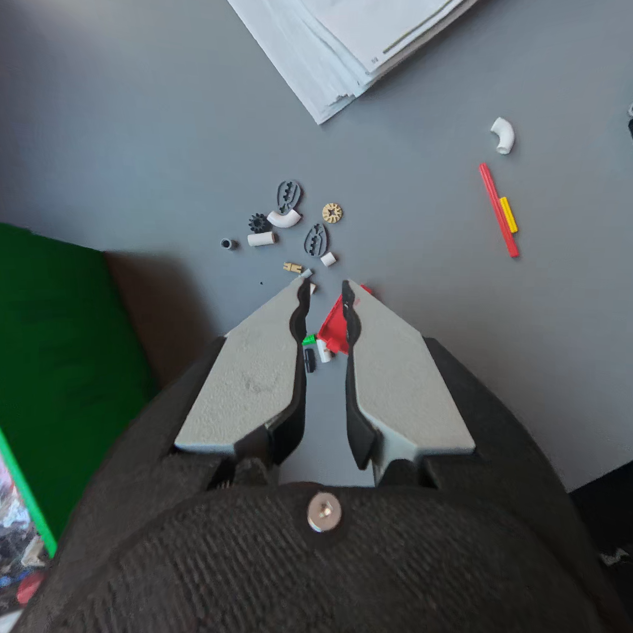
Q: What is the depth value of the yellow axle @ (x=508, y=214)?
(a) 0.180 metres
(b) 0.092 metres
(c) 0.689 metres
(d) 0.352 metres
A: a
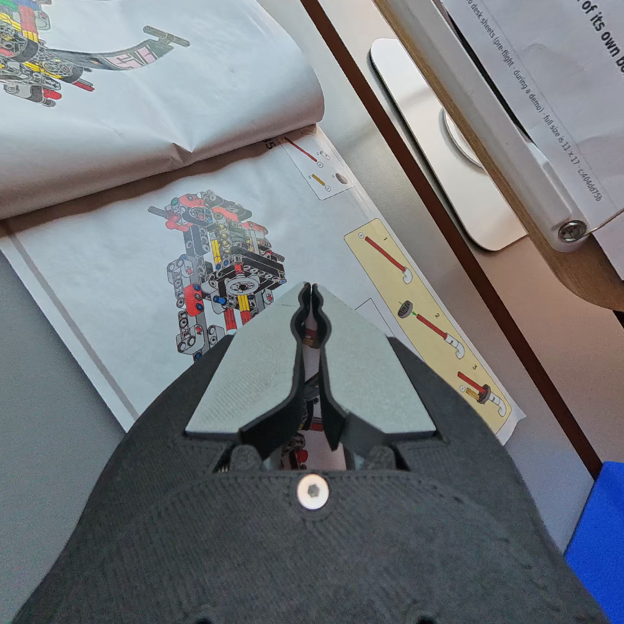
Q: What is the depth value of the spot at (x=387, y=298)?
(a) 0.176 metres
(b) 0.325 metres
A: a
